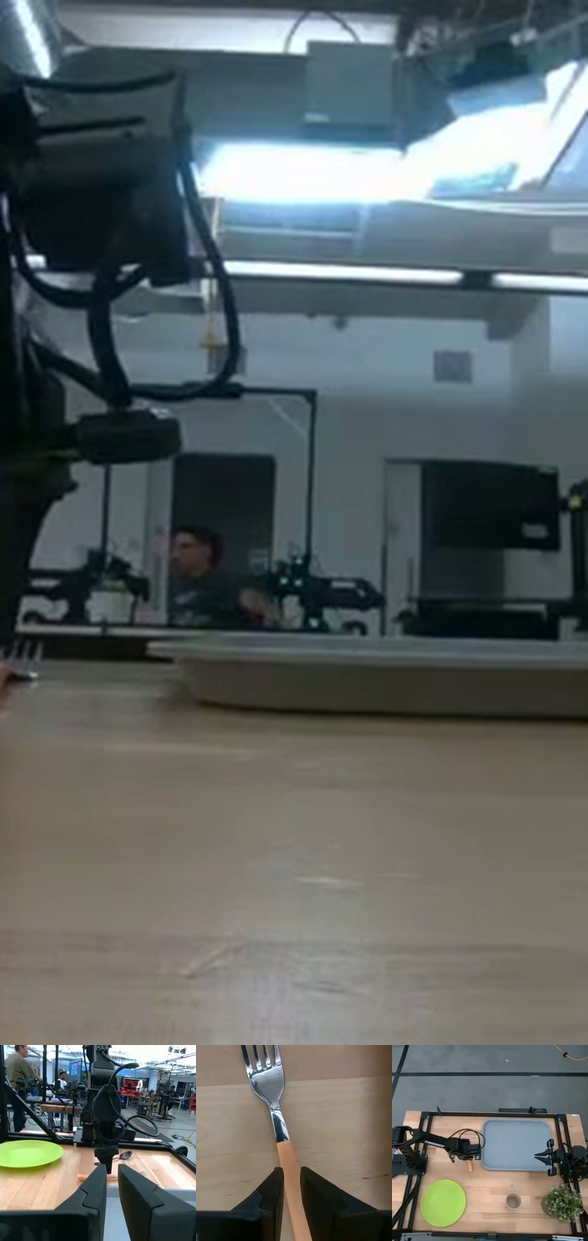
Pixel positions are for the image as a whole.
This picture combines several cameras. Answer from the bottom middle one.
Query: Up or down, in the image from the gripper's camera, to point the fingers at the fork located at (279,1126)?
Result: up
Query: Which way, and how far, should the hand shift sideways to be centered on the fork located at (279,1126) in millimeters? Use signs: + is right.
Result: -5
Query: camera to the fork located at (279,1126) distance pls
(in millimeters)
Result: 126
